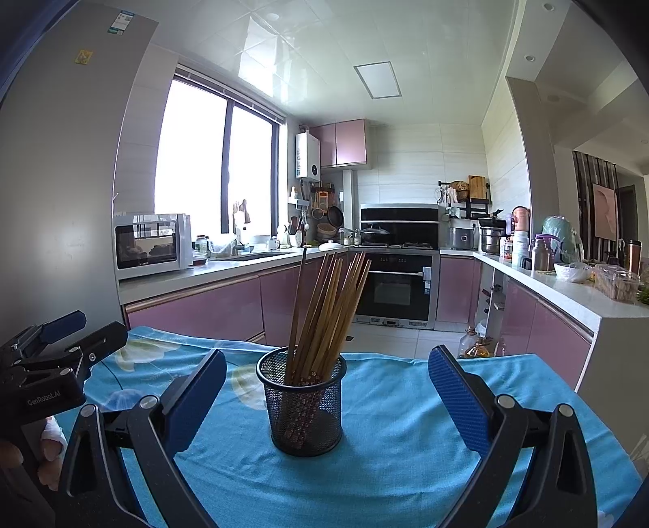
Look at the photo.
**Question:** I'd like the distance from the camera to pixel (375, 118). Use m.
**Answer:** 2.349 metres

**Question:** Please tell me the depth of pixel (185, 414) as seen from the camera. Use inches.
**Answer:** 2.7 inches

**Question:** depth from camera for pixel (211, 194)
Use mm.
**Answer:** 1659 millimetres

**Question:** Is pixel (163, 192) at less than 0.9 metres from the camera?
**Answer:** No

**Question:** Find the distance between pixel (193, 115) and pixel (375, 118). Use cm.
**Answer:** 194.9 centimetres

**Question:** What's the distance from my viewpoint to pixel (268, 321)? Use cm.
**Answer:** 132.0 centimetres

